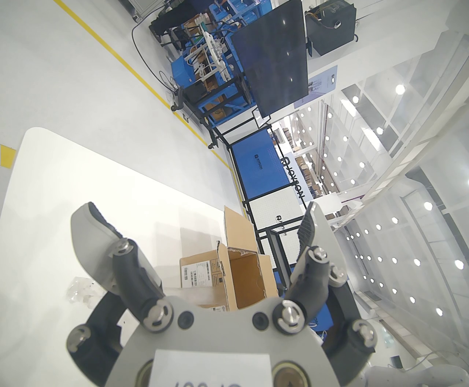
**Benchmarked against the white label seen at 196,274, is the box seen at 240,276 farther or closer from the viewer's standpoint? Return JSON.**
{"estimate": "farther"}

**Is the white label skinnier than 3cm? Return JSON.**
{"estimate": false}

